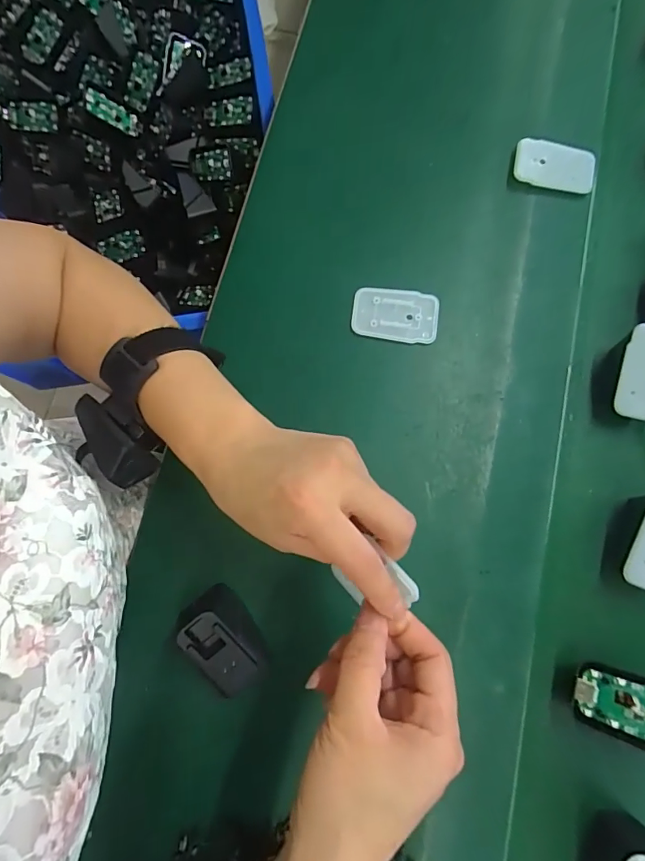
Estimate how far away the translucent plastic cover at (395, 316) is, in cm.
36.4
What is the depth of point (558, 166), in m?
0.377
